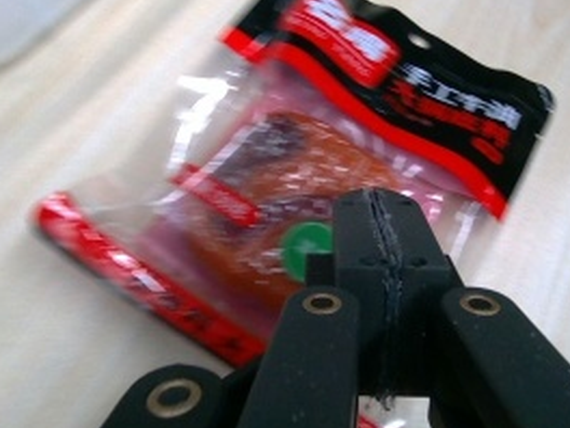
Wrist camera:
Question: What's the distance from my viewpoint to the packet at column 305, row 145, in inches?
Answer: 5.8 in

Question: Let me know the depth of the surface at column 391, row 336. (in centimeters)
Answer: 7.6 cm

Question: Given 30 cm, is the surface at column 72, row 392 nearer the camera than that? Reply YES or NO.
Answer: YES

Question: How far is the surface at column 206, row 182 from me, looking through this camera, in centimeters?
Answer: 14.6 cm

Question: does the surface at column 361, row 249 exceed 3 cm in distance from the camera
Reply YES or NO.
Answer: YES

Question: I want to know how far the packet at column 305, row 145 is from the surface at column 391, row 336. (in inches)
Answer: 3.3 in

